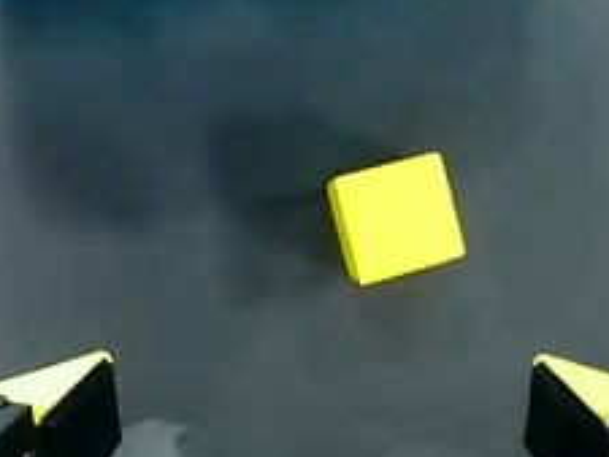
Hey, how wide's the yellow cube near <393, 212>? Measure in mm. 32 millimetres
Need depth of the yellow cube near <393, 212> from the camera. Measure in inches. 6.0 inches
